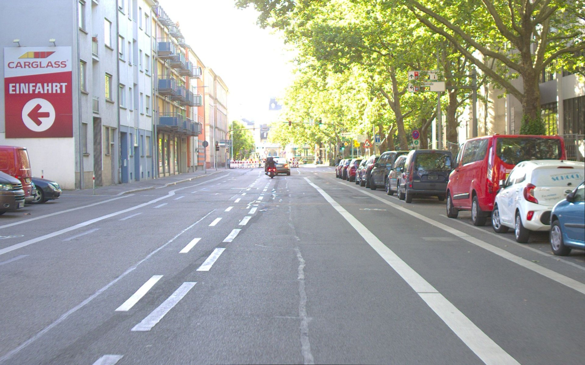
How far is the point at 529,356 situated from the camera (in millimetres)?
7827

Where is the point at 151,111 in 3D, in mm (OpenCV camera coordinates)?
(-9085, -4372, 68254)

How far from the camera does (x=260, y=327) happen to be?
9.08 m

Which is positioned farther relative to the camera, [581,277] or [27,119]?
[27,119]

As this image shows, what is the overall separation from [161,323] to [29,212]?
17.9 meters

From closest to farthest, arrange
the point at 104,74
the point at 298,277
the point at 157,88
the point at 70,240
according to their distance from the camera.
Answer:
the point at 298,277 < the point at 70,240 < the point at 104,74 < the point at 157,88

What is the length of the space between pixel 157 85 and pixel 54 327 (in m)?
63.4

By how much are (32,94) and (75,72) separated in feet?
7.11

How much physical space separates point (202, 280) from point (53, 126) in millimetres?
35645

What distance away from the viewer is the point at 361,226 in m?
20.4

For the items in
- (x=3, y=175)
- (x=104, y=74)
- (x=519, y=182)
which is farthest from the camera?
(x=104, y=74)

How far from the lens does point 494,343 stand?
829 cm

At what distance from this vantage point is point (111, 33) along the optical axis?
175 ft

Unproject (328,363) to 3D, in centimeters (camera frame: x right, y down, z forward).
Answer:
(27, 132, 751)

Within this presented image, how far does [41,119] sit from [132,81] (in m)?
15.7

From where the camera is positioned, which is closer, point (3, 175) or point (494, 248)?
point (494, 248)

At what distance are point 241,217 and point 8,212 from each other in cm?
707

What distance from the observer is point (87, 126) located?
154ft

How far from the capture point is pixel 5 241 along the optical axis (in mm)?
18135

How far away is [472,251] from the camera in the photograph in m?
15.8

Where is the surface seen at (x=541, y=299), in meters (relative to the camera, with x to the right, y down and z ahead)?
(2.60, 1.24, 10.79)

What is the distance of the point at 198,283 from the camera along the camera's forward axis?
39.0ft

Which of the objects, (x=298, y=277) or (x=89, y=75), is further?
(x=89, y=75)
